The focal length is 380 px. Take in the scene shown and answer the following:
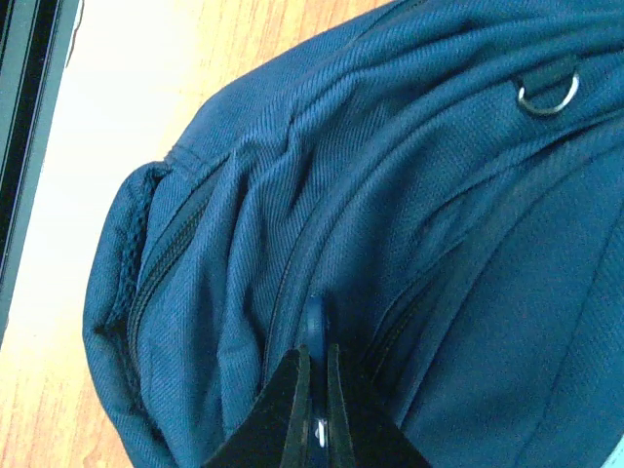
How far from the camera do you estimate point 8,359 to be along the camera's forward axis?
170 millimetres

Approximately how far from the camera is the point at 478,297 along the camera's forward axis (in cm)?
13.2

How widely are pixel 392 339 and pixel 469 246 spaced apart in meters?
0.041

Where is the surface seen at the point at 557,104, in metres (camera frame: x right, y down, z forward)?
(0.082, -0.043, 0.127)

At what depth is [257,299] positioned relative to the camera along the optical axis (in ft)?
0.422

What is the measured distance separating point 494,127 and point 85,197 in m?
0.168

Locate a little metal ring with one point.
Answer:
(549, 90)

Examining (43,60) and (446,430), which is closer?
(446,430)

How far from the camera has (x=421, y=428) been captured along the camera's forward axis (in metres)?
0.131

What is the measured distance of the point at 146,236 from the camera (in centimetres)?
13.8

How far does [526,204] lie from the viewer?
0.423 feet

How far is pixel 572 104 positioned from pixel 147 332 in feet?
0.537

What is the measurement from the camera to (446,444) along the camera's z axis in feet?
0.431

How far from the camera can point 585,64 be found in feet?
0.416

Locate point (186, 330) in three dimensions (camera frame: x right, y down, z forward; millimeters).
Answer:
(-41, 31, 123)

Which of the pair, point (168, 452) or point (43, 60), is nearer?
point (168, 452)

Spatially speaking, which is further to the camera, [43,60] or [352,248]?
[43,60]

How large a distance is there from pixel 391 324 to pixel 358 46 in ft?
0.302
